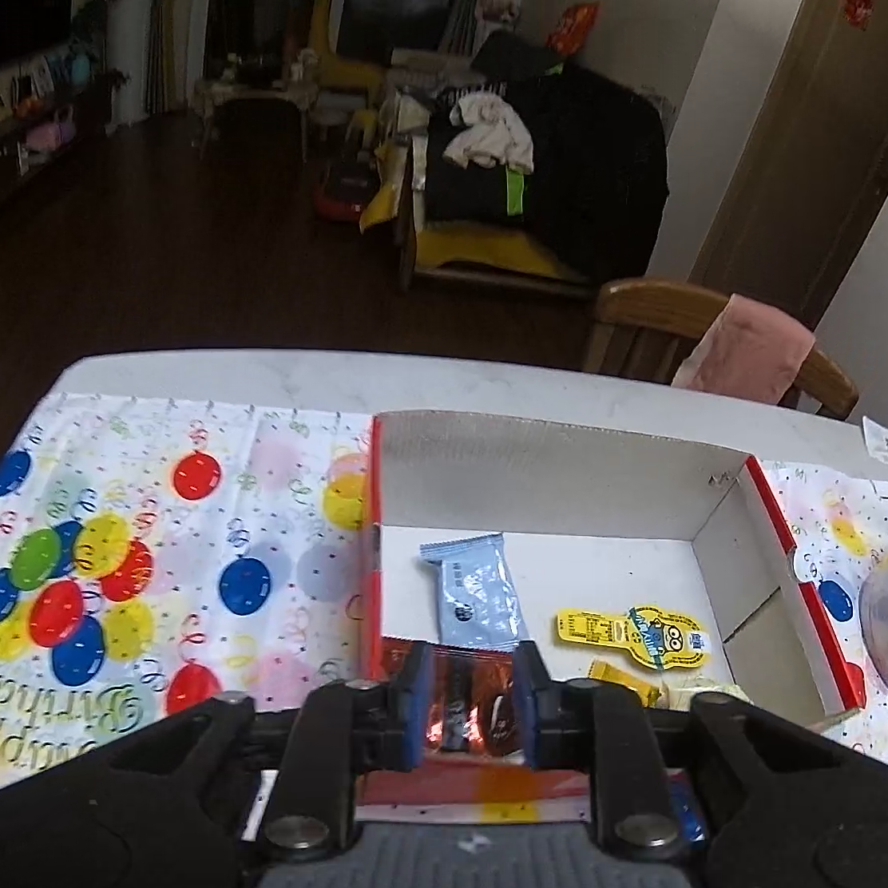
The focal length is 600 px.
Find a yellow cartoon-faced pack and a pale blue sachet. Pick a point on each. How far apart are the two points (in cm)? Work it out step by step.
Yellow cartoon-faced pack: at (632, 636), depth ~ 41.0 cm
Pale blue sachet: at (480, 592), depth ~ 40.1 cm
Gap across the image ~ 11.4 cm
Depth gap = 41.0 - 40.1 = 0.9 cm
Distance = sqrt(gap across the image**2 + depth gap**2) = sqrt(11.4**2 + 0.9**2) = 11.4 cm
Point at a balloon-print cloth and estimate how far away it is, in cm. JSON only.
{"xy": [105, 588], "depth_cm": 35.7}
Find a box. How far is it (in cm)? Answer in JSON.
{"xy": [536, 481], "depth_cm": 42.4}
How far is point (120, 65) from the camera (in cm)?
275.4
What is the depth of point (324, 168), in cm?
275.4
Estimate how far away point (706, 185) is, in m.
1.86
